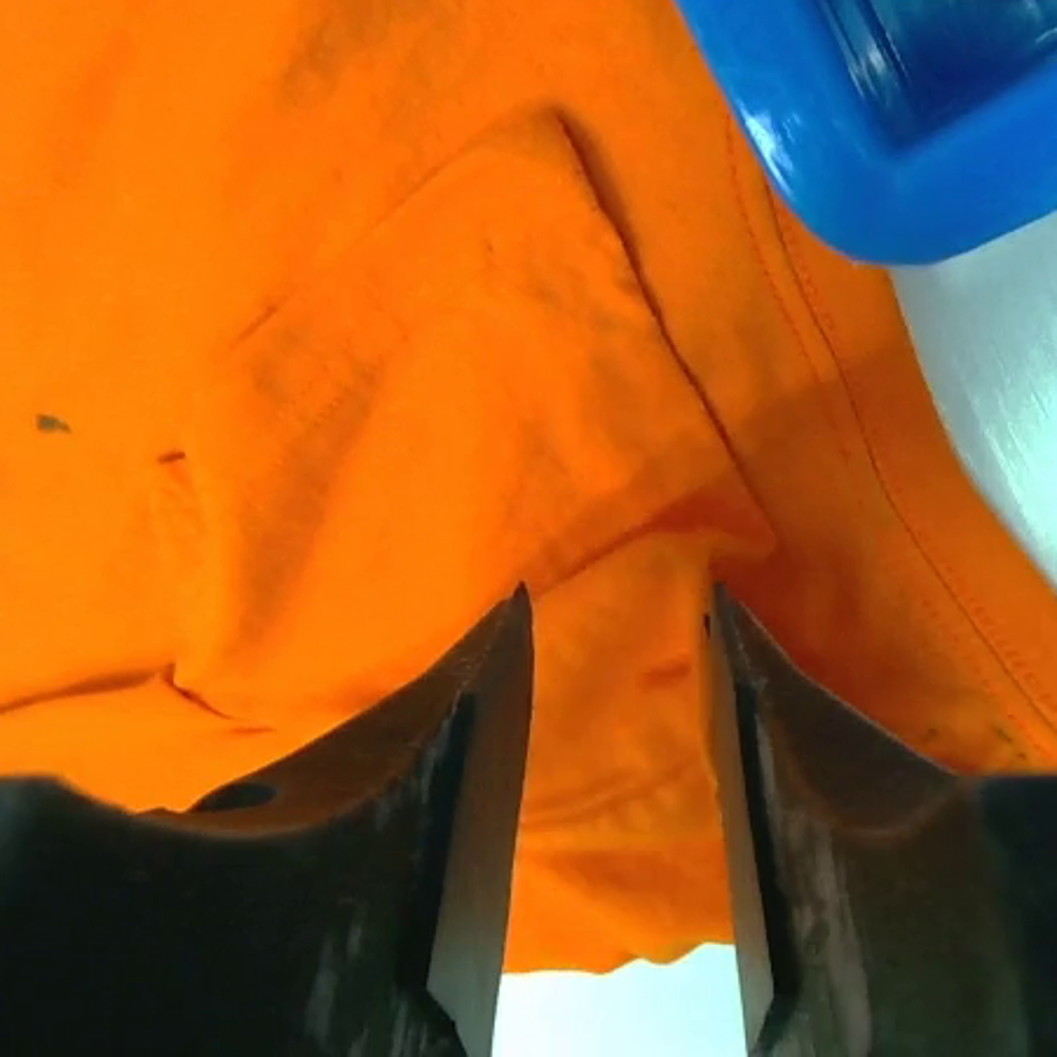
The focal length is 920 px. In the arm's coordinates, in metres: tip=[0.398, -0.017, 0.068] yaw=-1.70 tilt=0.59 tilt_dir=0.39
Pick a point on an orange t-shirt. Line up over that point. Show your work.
Orange t-shirt: at (362, 284)
Spot straight below the gripper: (698, 518)
Gap right in the image ≈ -0.071 m
Gap up in the image ≈ 0.045 m
Image right, in the arm's axes = (cos(yaw), sin(yaw)) = (cos(-1.70), sin(-1.70)) = (-0.129, -0.992)
Image up, in the arm's axes = (-sin(yaw), cos(yaw)) = (0.992, -0.129)
Move = gap right · image right + gap up · image up = -0.071 · (-0.129, -0.992) + 0.045 · (0.992, -0.129) = (0.054, 0.065) m
Goal = tip + move = (0.398, -0.017) + (0.054, 0.065) = (0.452, 0.048) m
Length of the move = √(0.054² + 0.065²) = 0.085 m
Lined up before moving (within 0.02 m)? 0.085 ≥ 0.02, so no
